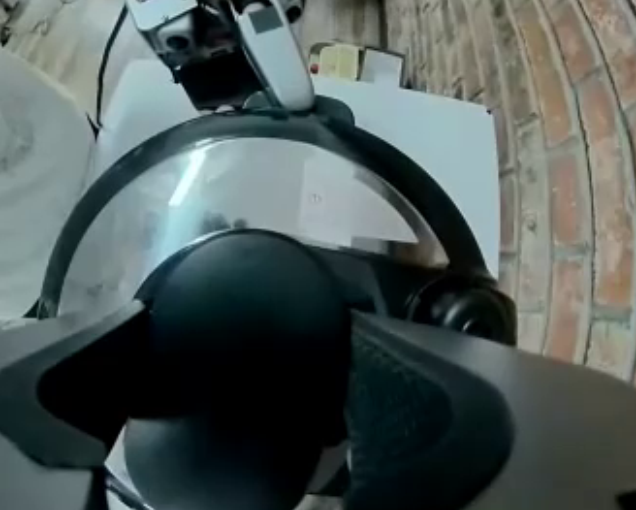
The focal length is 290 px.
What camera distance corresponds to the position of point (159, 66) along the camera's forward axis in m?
0.361

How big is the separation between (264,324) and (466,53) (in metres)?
0.676

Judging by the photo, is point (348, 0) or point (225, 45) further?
point (348, 0)

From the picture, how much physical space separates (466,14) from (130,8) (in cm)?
66.5

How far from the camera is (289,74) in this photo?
14.8 cm

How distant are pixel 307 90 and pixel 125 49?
5.391ft

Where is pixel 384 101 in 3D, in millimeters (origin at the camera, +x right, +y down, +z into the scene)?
(104, -210, 386)

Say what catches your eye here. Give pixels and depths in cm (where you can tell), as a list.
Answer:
- lid (202, 194)
- small black valve (466, 309)
- round black knob (243, 340): 9.9 cm

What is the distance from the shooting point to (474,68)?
19.20 inches

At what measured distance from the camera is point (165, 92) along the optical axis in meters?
0.362

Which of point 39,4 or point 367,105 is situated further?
point 39,4

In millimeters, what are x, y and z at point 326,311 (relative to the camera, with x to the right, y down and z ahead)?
(3, 19, 106)

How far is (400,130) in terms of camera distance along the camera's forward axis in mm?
387

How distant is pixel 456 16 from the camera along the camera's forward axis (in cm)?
52.4

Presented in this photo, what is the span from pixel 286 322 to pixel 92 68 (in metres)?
1.771

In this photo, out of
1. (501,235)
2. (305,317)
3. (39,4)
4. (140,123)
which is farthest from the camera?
(39,4)

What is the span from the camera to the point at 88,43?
1.032 m

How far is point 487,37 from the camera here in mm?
431
